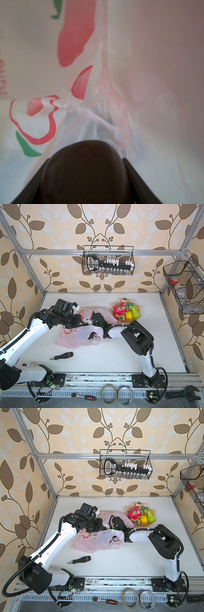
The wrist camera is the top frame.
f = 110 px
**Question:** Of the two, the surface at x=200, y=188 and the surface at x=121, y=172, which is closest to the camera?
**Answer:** The surface at x=121, y=172.

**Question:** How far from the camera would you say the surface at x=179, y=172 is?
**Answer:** 15.1 cm.

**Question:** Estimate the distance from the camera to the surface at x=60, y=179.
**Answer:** 6.4 cm.

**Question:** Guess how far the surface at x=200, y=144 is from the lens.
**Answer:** 12.2 cm.

